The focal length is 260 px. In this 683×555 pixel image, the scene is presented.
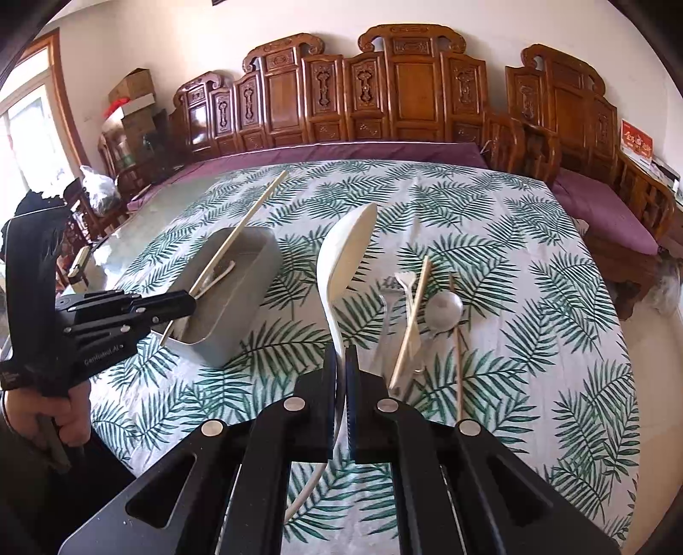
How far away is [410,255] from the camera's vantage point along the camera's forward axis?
0.367 meters

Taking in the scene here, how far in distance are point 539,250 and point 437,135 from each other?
96.9 cm

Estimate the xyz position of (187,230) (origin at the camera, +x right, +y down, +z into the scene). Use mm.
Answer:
(-360, -136, 536)

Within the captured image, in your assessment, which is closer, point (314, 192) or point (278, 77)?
point (314, 192)

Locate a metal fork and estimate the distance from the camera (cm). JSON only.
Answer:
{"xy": [386, 299], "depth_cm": 31.8}

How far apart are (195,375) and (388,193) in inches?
18.43

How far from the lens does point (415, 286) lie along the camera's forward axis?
30.5 cm

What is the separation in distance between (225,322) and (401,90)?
126.9cm

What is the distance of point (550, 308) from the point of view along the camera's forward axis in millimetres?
265

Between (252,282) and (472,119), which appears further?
(472,119)

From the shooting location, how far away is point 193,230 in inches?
20.93

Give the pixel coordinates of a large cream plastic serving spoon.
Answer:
(345, 260)

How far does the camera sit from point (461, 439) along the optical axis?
5.7cm

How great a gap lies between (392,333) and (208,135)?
6.027 ft

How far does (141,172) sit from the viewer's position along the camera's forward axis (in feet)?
4.443

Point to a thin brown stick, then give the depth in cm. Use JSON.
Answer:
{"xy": [458, 354], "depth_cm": 24.9}

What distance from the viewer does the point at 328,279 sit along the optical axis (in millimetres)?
135

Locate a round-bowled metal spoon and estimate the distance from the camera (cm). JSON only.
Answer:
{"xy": [444, 309], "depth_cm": 28.2}

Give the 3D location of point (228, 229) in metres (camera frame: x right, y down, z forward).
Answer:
(-0.181, -0.096, 0.394)

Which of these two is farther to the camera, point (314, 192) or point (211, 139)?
point (211, 139)

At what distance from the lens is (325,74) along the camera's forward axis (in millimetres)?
1019
